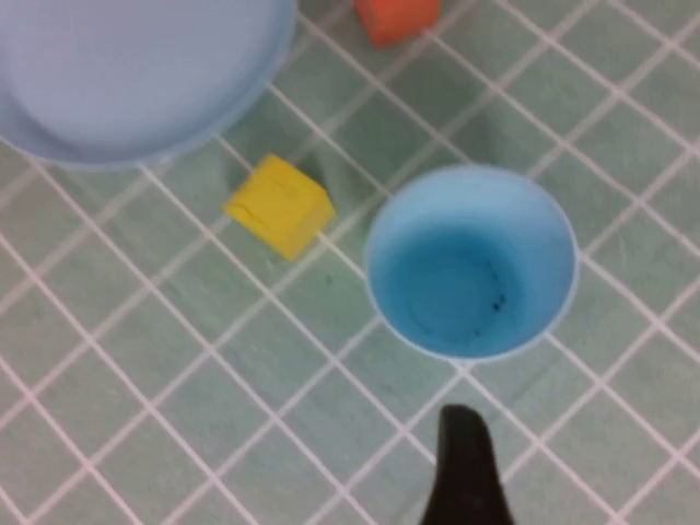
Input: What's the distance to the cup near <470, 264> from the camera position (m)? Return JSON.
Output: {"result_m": 0.324}
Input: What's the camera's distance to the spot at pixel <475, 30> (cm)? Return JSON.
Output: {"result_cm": 35.8}
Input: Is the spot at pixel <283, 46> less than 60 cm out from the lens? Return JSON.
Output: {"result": true}
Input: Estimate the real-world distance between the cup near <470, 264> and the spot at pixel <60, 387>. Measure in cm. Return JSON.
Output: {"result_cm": 21.4}
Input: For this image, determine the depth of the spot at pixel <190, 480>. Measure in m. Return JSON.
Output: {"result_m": 0.318}
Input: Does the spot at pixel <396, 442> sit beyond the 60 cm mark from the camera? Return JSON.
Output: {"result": false}
